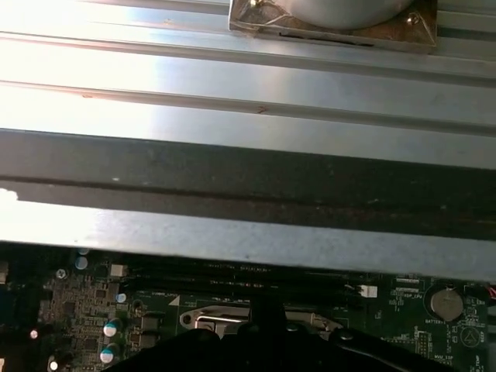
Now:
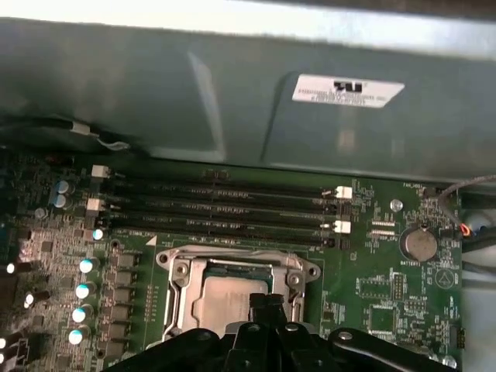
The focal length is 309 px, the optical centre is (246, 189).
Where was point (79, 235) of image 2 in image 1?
[101, 295]
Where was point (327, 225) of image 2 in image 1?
[352, 288]
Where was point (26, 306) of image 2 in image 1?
[50, 370]
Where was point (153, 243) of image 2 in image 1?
[176, 303]
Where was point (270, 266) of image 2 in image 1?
hidden
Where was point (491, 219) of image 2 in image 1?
out of view
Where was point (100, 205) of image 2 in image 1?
[123, 271]
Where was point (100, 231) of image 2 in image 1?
[123, 295]
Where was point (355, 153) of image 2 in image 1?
hidden
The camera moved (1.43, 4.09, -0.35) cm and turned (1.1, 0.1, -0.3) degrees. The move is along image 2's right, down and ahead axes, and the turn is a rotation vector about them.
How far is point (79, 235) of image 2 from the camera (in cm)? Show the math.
In image 1: (101, 295)
Lens distortion: small
Without the rotation = (101, 295) rotated by (-1.1, -0.1, 0.3) degrees = (99, 301)
Disparity in y = 301 - 235 = 66 px
Pixels from centre = 301 - 189 = 112 px
Depth = (focal length * move down - pixels from centre * move ahead) / disparity = (309 * 4.09 - 112 * (-0.35)) / 66 = (1263.81 - (-39.2)) / 66 = 1303.01 / 66 = 19.7 cm
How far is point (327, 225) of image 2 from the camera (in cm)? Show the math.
In image 1: (352, 288)
Lens distortion: small
Without the rotation = (352, 288) rotated by (-1.1, -0.1, 0.3) degrees = (352, 295)
Disparity in y = 295 - 225 = 70 px
Pixels from centre = 295 - 189 = 106 px
Depth = (focal length * move down - pixels from centre * move ahead) / disparity = (309 * 4.09 - 106 * (-0.35)) / 70 = (1263.81 - (-37.1)) / 70 = 1300.91 / 70 = 18.6 cm
